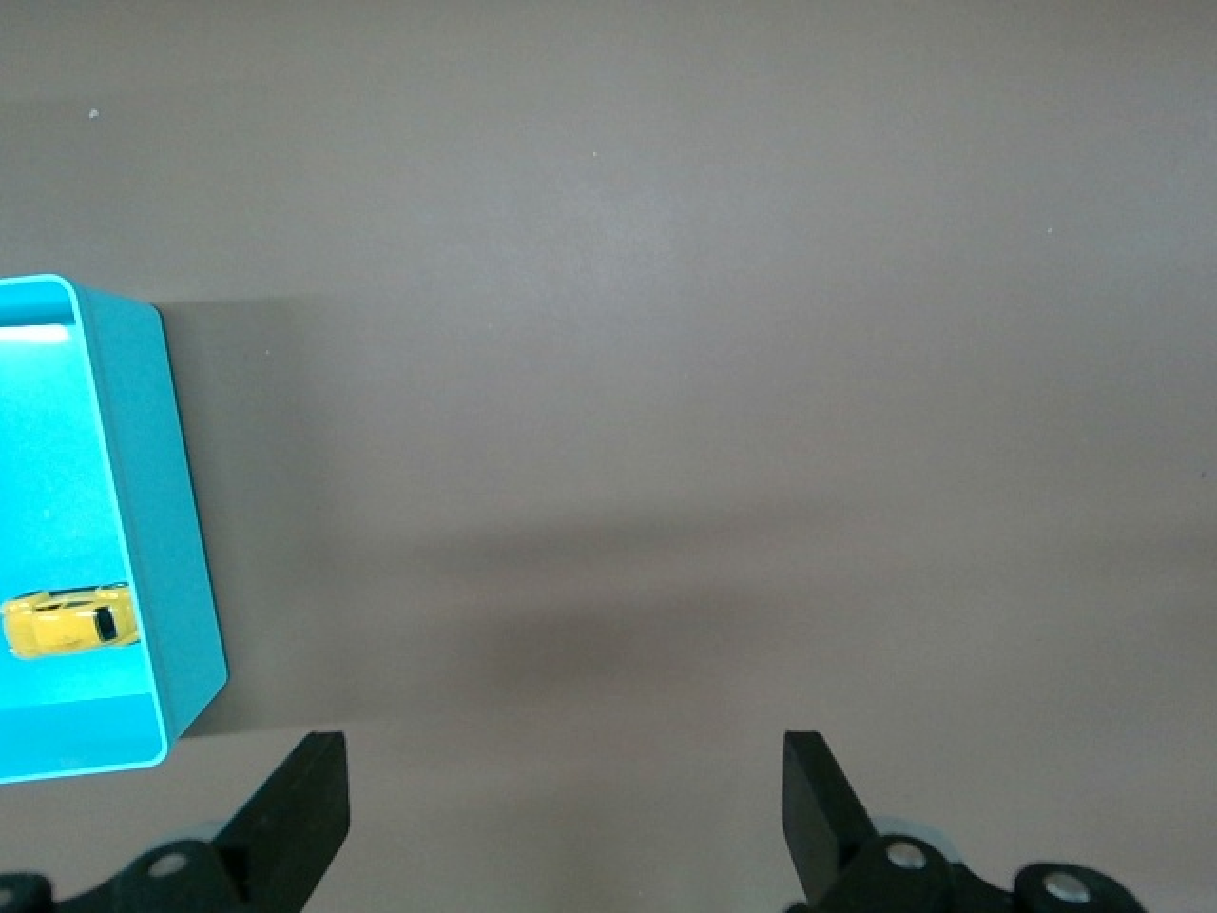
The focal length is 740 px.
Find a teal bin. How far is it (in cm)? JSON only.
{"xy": [111, 457], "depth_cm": 45.2}
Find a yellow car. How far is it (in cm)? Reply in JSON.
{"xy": [48, 622], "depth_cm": 53.1}
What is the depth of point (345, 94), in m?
0.52
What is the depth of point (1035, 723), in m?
0.60
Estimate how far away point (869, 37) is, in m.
0.52
